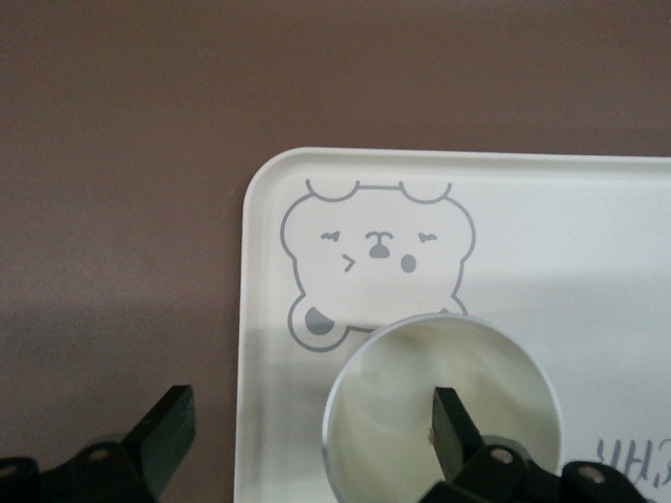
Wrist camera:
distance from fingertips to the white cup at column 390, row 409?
0.059 m.
